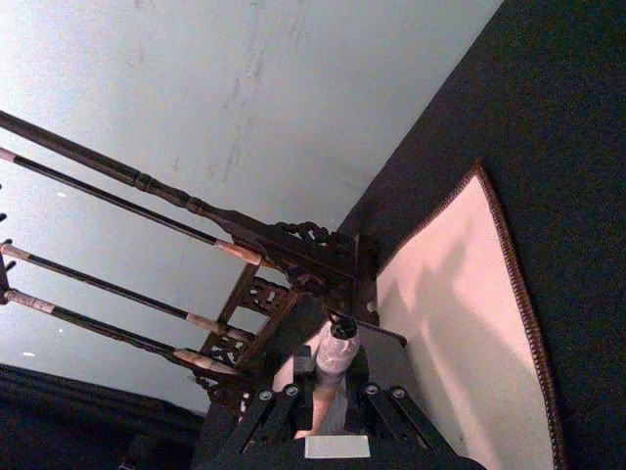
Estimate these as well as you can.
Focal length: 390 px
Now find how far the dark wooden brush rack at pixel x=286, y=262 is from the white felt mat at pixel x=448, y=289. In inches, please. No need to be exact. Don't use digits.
five inches
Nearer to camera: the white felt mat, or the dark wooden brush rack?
the white felt mat
